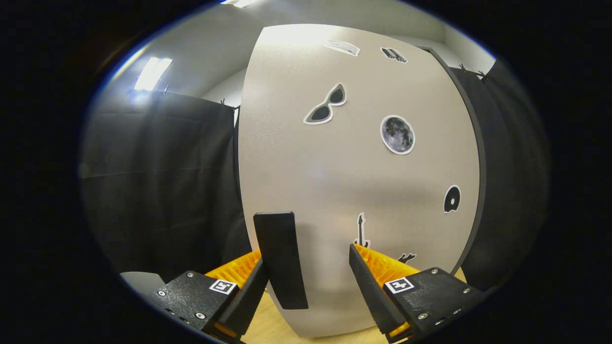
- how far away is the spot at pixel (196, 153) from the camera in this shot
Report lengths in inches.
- About 31.9 in.
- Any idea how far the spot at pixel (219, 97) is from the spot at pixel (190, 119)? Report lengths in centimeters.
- About 77.9 cm.
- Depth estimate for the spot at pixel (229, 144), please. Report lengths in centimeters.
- About 103.6 cm.
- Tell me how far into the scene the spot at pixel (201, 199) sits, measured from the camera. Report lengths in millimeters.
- About 803 mm.
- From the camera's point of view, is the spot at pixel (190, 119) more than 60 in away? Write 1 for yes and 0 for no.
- 0
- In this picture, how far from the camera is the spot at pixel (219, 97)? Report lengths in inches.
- About 52.0 in.
